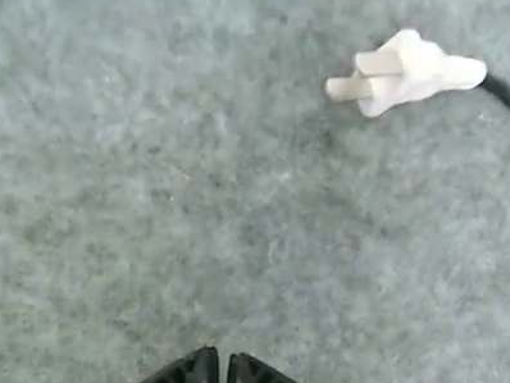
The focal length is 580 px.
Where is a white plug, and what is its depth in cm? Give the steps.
Position in the image: (409, 68)
Opposite edges: (326, 91), (450, 55)
Apparent size = √((450 - 326)² + (91 - 55)²) = 129 px
Physical size ≈ 3.5 cm
Depth = focal length × physical size / apparent size = 580 × 3.5 / 129 = 15.7 cm
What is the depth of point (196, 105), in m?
0.15
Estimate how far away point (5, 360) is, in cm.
13.2
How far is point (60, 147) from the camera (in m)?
0.14
